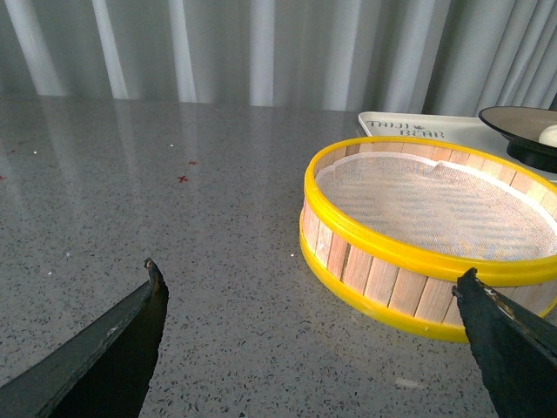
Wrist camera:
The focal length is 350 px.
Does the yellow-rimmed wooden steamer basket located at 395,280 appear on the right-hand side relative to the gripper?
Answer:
Yep
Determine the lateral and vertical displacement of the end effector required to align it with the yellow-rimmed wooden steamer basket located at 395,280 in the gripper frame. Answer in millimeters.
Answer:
right: 67; down: 80
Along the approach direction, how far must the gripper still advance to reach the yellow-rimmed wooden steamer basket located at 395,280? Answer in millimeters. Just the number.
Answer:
95
